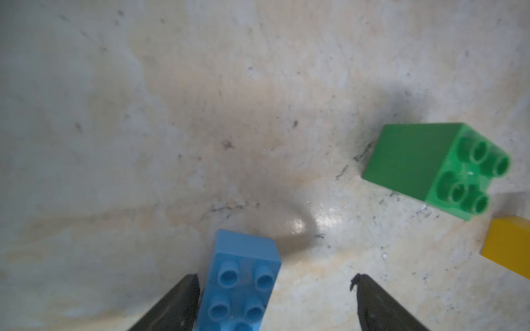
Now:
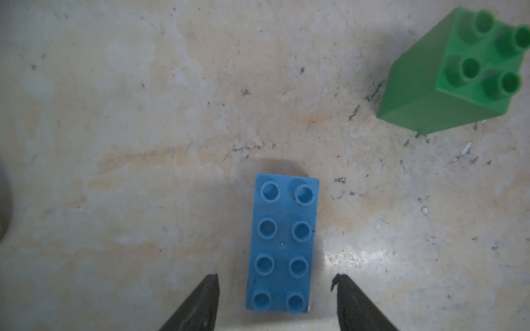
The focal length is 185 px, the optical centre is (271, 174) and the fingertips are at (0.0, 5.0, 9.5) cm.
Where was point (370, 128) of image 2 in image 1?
[353, 188]
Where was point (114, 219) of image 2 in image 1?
[58, 291]
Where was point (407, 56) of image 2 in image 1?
[401, 131]
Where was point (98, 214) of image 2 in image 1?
[32, 288]
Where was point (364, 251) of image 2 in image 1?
[331, 292]
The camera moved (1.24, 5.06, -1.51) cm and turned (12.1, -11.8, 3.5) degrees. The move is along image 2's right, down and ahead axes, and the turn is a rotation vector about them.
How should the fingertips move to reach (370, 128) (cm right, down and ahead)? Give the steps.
Same point in image 1: (353, 188)
Lens distortion: small
With the camera's turn undone = (353, 188) rotated by (-12.1, 11.8, -3.5) degrees = (411, 226)
Shift in y = 226 - 128 = 98 px
Pixels from centre = 226 - 174 = 52 px
Depth = (focal length · move down - pixels from centre · move ahead) / shift = (185 · 5.06 - 52 · (-1.51)) / 98 = (936.1 - (-78.52)) / 98 = 1014.62 / 98 = 10.4 cm
Right of the camera ≈ 5.6 cm
Down from the camera ≈ -2.4 cm
Offset = (right, down, depth) - fingertips = (5.6, -2.4, 10.4) - (0.0, 5.0, 9.5) = (5.6, -7.4, 0.9) cm
If I closed now, would that point be between the fingertips? no
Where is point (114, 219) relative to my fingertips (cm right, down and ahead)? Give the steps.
Same point in image 1: (58, 291)
Lens distortion: small
With the camera's turn undone = (58, 291) rotated by (-12.1, 11.8, -3.5) degrees = (114, 335)
Shift in y = 335 - 219 = 116 px
Pixels from centre = 335 - 174 = 161 px
Depth = (focal length · move down - pixels from centre · move ahead) / shift = (185 · 5.06 - 161 · (-1.51)) / 116 = (936.1 - (-243.11)) / 116 = 1179.21 / 116 = 10.2 cm
Right of the camera ≈ -8.7 cm
Down from the camera ≈ 2.3 cm
Offset = (right, down, depth) - fingertips = (-8.7, 2.3, 10.2) - (0.0, 5.0, 9.5) = (-8.7, -2.7, 0.7) cm
If I closed now, would that point be between the fingertips? no
